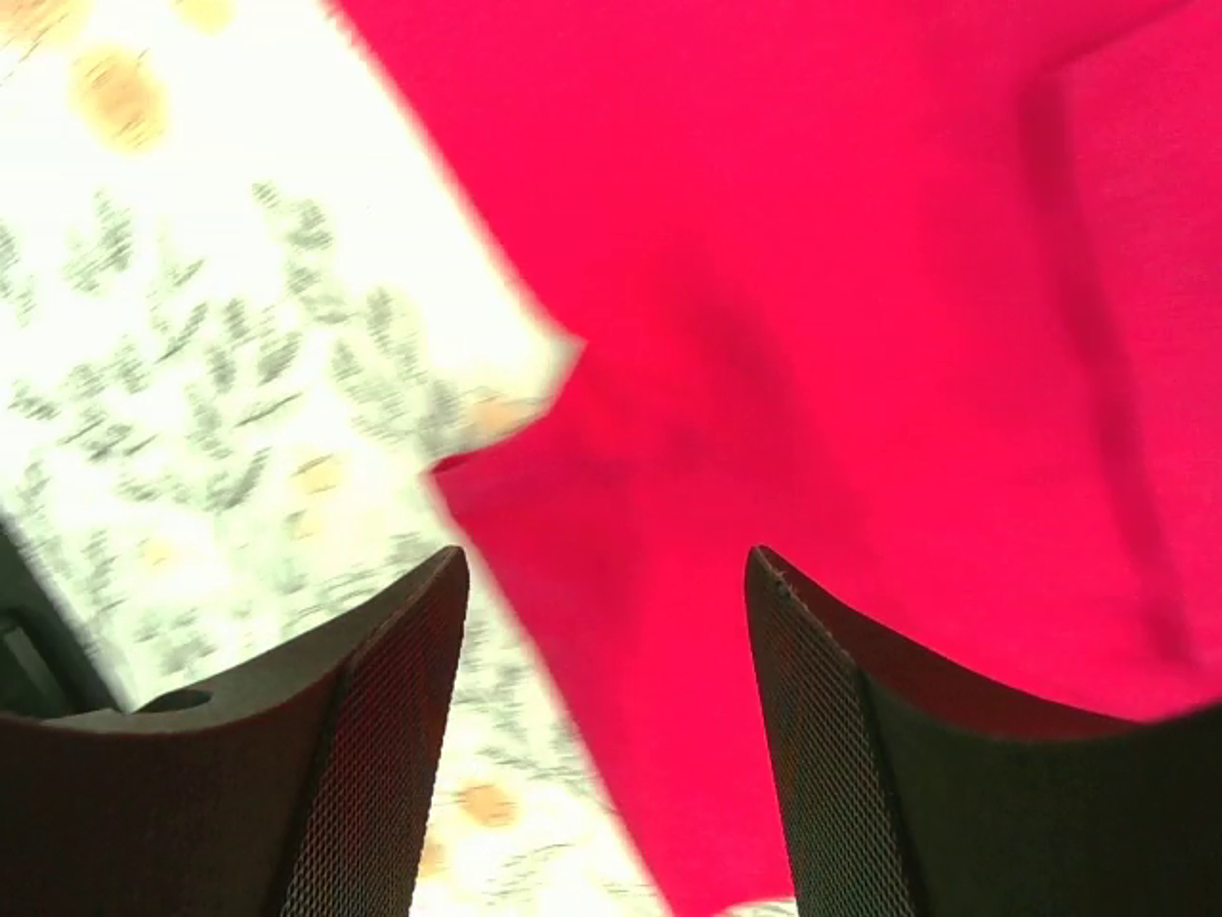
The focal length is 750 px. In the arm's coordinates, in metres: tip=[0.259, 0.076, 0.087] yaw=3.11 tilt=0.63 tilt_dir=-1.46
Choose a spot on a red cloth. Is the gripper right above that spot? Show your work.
Red cloth: pixel (881, 256)
Where the gripper would land: (632, 474)
Offset right in the picture: about 0.062 m
Offset up in the picture: about 0.061 m
Picture right, in the arm's axes = (cos(yaw), sin(yaw)) = (cos(3.11), sin(3.11)) = (-1.000, 0.032)
Picture up, in the arm's axes = (-sin(yaw), cos(yaw)) = (-0.032, -1.000)
Move = offset right * picture right + offset up * picture up = 0.062 * (-1.000, 0.032) + 0.061 * (-0.032, -1.000) = (-0.064, -0.059) m
Goal = tip + move = (0.259, 0.076) + (-0.064, -0.059) = (0.195, 0.017) m
Length of the move = sqrt((-0.064)^2 + (-0.059)^2) = 0.087 m
Lined up (within 0.02 m)? 0.087 >= 0.02, so no
